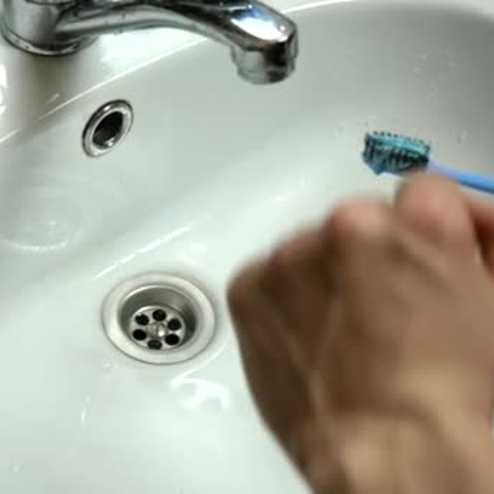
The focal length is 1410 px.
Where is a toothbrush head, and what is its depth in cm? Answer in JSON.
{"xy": [395, 153], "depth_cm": 64.3}
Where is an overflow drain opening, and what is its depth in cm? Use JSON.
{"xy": [107, 127], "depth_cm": 73.1}
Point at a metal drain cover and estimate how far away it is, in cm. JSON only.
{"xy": [159, 318], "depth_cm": 80.3}
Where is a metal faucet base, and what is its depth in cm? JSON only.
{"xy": [41, 46], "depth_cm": 69.3}
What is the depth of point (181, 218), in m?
0.816
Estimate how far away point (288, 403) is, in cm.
50.9
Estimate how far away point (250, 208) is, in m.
0.829
